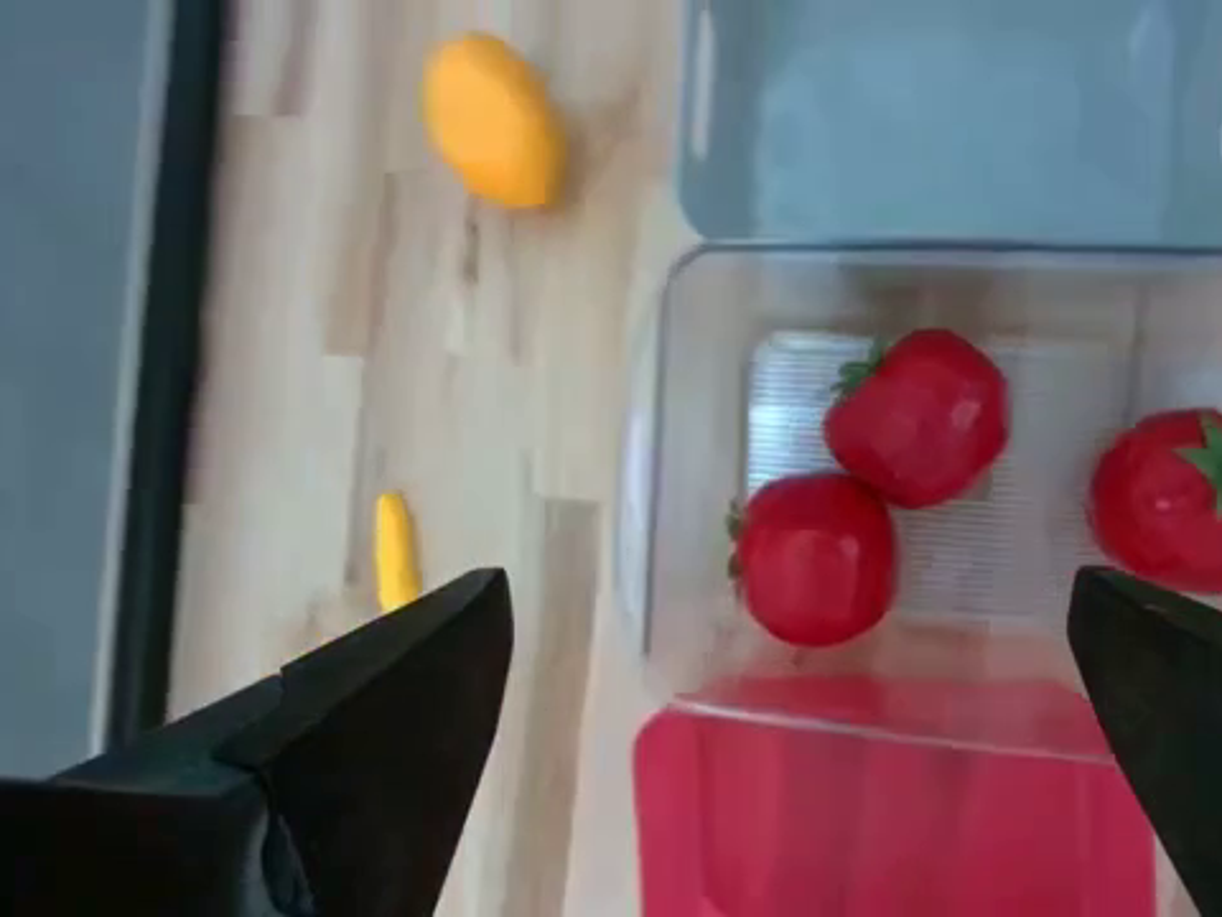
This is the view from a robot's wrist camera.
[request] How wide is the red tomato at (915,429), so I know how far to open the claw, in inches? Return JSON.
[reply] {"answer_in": 2.5}
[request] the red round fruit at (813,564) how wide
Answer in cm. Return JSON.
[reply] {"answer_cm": 6.0}
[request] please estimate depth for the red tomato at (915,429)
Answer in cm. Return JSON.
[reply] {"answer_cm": 29.6}
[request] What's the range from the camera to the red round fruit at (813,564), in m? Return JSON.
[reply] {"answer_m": 0.301}
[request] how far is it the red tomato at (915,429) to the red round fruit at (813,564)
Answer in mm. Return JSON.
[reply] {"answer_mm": 61}
